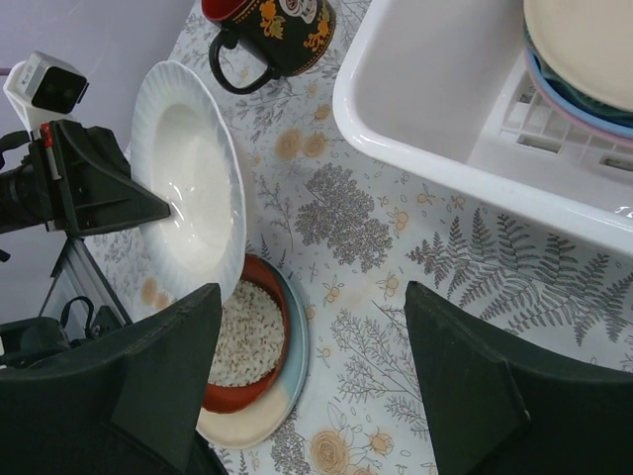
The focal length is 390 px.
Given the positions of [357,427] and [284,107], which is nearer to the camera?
[357,427]

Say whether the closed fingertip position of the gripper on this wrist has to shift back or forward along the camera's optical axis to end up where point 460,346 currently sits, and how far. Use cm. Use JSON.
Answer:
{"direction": "back", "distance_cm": 5.6}

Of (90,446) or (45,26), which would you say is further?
(45,26)

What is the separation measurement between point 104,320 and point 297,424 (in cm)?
40.0

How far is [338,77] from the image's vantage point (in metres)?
0.201

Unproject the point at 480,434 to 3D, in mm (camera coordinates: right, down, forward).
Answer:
(35, 41, 82)

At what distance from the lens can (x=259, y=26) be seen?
1.299 ft

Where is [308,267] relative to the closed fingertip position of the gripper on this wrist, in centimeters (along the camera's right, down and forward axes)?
(-0.8, 0.8, 25.4)

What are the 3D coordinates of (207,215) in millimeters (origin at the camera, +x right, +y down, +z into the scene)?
(-91, -22, 324)

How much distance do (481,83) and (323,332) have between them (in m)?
0.250

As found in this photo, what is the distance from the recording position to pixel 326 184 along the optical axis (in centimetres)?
41.0

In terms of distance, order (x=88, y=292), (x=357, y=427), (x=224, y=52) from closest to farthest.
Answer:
1. (x=357, y=427)
2. (x=224, y=52)
3. (x=88, y=292)

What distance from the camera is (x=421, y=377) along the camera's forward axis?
12.7 cm

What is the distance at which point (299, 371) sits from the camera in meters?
0.371

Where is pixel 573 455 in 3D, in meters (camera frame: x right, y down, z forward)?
(0.038, 0.032, 0.057)

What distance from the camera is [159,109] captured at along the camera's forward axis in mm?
296

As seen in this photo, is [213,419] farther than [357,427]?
Yes

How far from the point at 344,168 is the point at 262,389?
0.233m

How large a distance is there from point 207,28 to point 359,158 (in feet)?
1.345

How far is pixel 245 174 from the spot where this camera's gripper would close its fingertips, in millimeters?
119

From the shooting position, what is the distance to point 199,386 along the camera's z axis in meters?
0.122

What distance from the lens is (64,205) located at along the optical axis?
0.331 m

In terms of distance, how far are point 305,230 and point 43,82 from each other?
0.267 metres

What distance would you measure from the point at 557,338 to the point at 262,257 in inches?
11.56

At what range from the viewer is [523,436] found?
0.065 metres

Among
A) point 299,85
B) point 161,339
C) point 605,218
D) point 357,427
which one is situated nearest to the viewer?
point 161,339

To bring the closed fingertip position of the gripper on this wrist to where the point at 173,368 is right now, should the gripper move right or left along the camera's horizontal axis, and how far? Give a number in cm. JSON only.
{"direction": "left", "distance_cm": 3.6}
